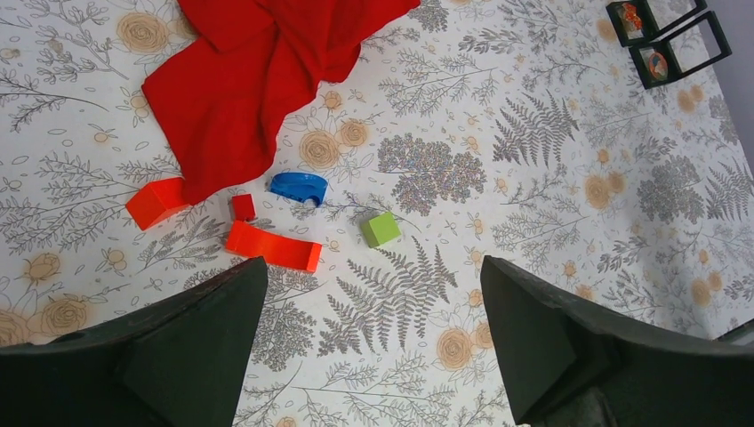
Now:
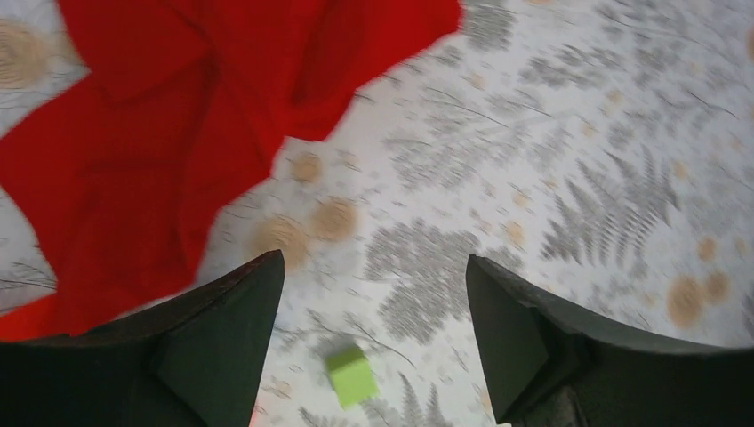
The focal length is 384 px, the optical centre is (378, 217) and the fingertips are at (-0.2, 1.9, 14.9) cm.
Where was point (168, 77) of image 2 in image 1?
[249, 37]
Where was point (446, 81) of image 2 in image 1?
[412, 49]
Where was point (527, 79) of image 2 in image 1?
[463, 48]
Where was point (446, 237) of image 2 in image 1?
[428, 145]
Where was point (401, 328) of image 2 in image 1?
[408, 205]
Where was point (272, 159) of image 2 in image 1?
[316, 90]
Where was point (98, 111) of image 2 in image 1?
[206, 59]
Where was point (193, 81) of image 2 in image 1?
[262, 43]
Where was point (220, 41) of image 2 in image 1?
[283, 13]
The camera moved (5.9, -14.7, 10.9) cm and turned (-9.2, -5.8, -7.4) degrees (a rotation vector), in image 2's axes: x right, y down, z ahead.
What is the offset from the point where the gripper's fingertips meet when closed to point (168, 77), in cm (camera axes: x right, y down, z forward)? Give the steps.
Same point in image 1: (249, 37)
Lens distortion: small
With the camera's turn undone = (249, 37) rotated by (9.2, 5.8, 7.4) degrees = (310, -53)
Parallax in x = 310 - 168 = 142 px
Pixels from centre = 310 - 378 = -68 px
Depth = (focal length × move right - pixels from centre × move ahead) / parallax = (384 × 5.9 - (-68) × 10.9) / 142 = (2265.6 - (-741.2)) / 142 = 3006.8 / 142 = 21.2 cm
Right of the camera ≈ -11.8 cm
Down from the camera ≈ -7.8 cm
From the fingertips = (right, down, depth) - fingertips = (-11.8, -7.8, 21.2) - (-0.2, 1.9, 14.9) = (-11.6, -9.7, 6.3) cm
Between the fingers? no
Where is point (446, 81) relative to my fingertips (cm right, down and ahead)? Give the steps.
Same point in image 1: (412, 49)
Lens distortion: small
With the camera's turn undone = (412, 49) rotated by (9.2, 5.8, 7.4) degrees = (485, -25)
Parallax in y = -25 - 81 = -106 px
Pixels from centre = -25 - 217 = -242 px
Depth = (focal length × move down - pixels from centre × move ahead) / parallax = (384 × (-14.7) - (-242) × 10.9) / (-106) = (-5644.8 - (-2637.8)) / (-106) = -3007 / (-106) = 28.4 cm
Right of the camera = (x - centre x) × depth / focal length = (446 - 378) × 28.4 / 384 = 5.0 cm
Down from the camera = (y - centre y) × depth / focal length = (81 - 217) × 28.4 / 384 = -10.1 cm
From the fingertips = (right, down, depth) - fingertips = (5.0, -10.1, 28.4) - (-0.2, 1.9, 14.9) = (5.2, -12.0, 13.5) cm
Between the fingers? no
